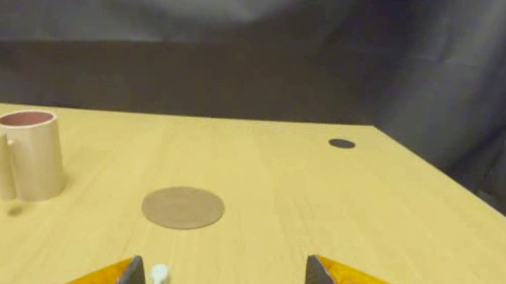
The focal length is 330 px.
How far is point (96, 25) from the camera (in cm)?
66.2
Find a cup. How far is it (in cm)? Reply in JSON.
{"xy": [26, 131], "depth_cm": 29.9}
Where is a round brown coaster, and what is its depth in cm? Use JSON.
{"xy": [180, 207], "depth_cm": 34.4}
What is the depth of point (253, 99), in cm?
71.8
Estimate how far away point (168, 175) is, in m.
0.424
